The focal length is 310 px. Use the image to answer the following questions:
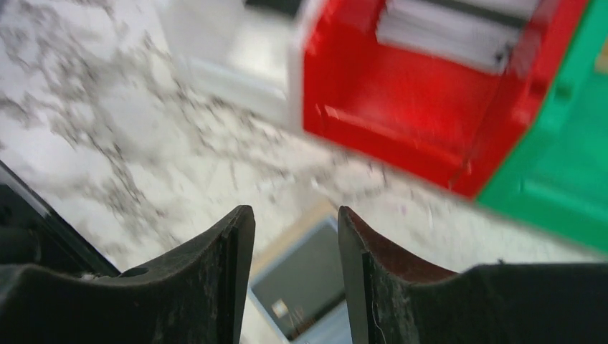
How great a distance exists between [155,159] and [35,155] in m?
0.178

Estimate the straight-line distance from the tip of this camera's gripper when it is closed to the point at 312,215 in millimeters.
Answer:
102

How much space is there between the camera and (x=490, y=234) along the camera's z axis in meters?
0.209

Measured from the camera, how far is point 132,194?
309mm

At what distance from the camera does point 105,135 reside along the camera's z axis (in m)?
0.327

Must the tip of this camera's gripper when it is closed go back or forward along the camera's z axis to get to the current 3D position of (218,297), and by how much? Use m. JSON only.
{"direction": "back", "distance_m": 0.058}

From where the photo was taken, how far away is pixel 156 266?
0.078 m

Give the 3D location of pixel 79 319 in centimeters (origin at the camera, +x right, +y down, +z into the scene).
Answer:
(-3.0, 2.0, 4.1)

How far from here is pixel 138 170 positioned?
0.309m

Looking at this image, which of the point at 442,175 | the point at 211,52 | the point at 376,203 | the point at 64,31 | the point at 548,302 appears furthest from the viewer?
the point at 64,31

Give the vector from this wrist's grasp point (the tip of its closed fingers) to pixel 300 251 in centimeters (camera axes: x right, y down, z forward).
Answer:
(0.1, 4.1, 9.2)

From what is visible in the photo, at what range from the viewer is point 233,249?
108mm

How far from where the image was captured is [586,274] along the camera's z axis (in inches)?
1.29

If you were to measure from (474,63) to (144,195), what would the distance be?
0.306m

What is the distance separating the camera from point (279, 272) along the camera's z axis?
24.5cm

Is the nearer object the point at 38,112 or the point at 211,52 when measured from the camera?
the point at 211,52

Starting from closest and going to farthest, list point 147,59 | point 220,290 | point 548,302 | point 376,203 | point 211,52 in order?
point 548,302, point 220,290, point 376,203, point 211,52, point 147,59

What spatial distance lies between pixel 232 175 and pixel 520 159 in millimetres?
211

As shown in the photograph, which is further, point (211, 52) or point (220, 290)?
point (211, 52)

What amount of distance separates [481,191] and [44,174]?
43.7 cm

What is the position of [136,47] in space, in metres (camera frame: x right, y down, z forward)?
(-0.177, -0.132, 0.323)

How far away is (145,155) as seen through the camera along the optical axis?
0.308m

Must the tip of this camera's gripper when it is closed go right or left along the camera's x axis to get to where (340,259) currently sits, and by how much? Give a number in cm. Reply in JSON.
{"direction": "right", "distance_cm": 3.1}

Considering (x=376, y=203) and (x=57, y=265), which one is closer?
(x=376, y=203)

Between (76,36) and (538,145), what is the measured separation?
452 mm

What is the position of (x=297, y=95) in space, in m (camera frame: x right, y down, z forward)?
(-0.005, -0.051, 0.204)

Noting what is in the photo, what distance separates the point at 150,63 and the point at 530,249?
1.195ft
